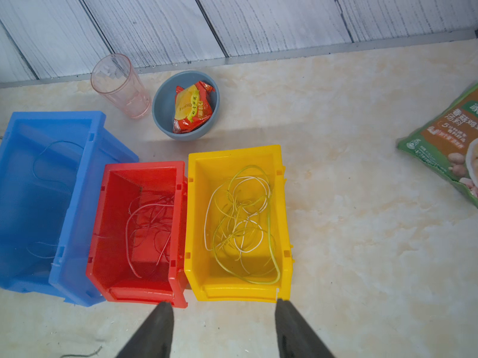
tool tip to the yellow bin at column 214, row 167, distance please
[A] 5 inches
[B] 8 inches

[B]

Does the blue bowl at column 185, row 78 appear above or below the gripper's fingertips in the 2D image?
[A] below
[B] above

[B]

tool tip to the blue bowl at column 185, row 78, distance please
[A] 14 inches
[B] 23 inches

[A]

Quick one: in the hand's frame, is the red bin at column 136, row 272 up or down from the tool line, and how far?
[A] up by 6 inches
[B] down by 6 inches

[B]

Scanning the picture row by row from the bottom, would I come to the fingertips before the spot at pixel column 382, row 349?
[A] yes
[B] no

[B]

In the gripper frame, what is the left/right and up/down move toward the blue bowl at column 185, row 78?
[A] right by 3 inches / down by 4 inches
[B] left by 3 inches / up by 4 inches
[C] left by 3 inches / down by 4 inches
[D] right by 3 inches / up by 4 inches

[B]

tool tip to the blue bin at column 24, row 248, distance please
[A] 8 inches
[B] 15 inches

[B]

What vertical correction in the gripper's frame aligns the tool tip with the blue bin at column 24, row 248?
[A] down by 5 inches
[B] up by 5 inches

[A]

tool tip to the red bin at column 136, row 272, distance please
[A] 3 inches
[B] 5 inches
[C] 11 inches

[C]

